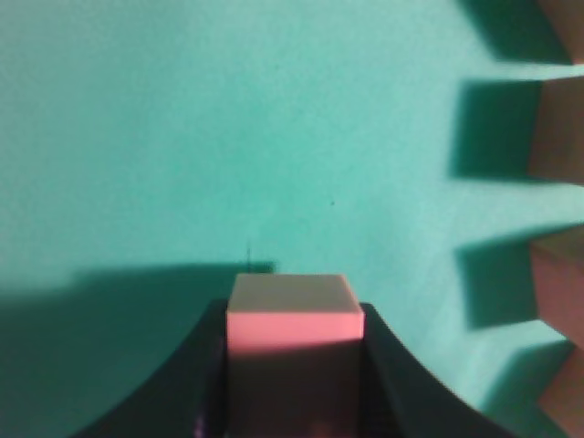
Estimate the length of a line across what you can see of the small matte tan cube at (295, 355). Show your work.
Real size ≈ 2.8 cm
Edges: (228, 355), (359, 355)
Apparent size = 359 - 228 = 131 px
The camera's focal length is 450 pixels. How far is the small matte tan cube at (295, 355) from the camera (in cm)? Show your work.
Distance from the camera = focal length * real size / apparent size = 450 * 2.8 / 131 = 9.6 cm
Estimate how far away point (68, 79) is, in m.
0.130
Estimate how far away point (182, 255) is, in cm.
14.0
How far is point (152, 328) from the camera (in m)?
0.143
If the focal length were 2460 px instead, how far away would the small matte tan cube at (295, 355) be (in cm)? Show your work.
Distance from the camera = focal length * real size / apparent size = 2460 * 2.8 / 131 = 52.6 cm
